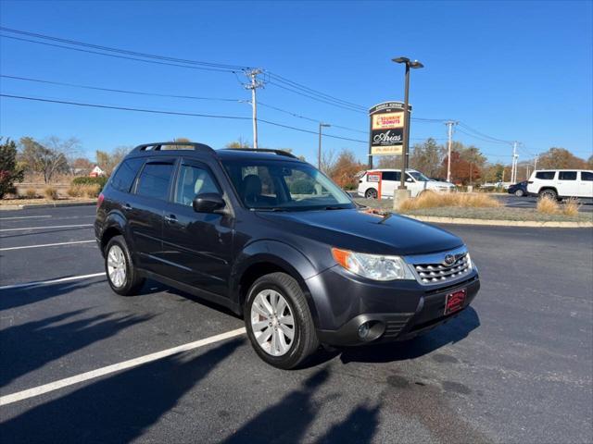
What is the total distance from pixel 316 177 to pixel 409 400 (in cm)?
271

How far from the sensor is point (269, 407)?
9.39 feet

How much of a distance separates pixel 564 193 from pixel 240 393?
26.1m

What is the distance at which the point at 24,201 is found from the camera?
940 inches

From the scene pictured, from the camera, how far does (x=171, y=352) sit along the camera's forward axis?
3697 mm

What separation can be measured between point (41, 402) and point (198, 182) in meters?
2.28

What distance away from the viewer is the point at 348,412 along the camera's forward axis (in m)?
2.83

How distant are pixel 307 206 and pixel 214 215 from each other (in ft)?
2.95

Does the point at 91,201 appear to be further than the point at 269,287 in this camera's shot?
Yes

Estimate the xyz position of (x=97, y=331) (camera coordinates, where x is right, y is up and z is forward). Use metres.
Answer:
(-1.96, -1.09, 4.16)

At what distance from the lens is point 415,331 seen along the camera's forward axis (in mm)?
3166

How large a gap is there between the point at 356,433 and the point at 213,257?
197 centimetres

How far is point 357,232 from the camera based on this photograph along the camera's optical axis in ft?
10.8

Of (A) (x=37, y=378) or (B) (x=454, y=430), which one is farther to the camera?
(A) (x=37, y=378)

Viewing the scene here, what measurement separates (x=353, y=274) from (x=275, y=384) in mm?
1049

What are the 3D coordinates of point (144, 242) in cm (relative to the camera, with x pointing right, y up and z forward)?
(-174, -24, 480)

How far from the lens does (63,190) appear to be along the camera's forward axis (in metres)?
33.5

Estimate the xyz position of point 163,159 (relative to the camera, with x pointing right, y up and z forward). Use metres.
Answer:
(-1.53, 0.72, 4.83)

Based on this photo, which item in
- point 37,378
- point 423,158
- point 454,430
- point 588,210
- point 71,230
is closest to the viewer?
point 454,430

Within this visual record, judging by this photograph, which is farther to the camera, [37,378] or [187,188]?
[187,188]

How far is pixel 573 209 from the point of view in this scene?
14758 mm

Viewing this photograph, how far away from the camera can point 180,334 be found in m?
4.12

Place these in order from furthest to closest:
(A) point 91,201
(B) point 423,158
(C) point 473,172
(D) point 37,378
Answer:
(B) point 423,158, (C) point 473,172, (A) point 91,201, (D) point 37,378
